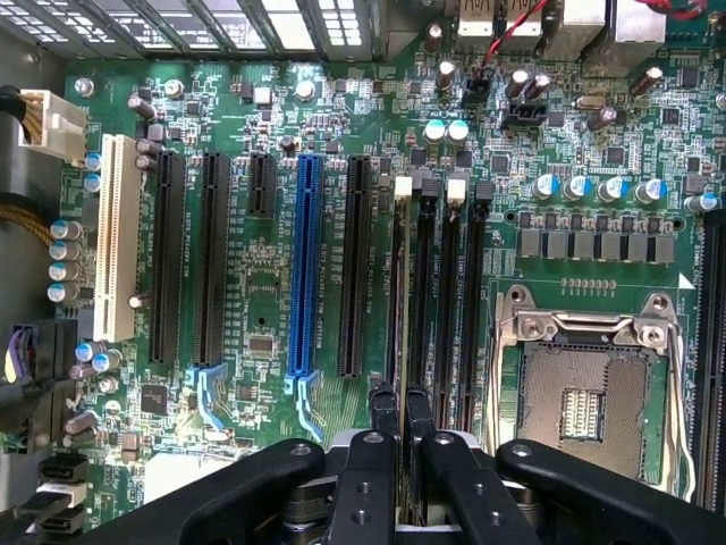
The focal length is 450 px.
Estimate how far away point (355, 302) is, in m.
0.183
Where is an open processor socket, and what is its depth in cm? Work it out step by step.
Location: (584, 399)
Edge pixels: (489, 385), (683, 396)
Size in pixels = √((683 − 489)² + (396 − 385)²) = 194 px
Real size ≈ 7.6 cm
Distance from the camera = focal length × real size ÷ size in pixels = 450 × 7.6 ÷ 194 = 17.6 cm
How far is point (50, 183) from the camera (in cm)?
19.8
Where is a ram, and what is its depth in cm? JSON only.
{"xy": [398, 284], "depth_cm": 18.5}
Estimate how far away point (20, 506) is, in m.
0.183
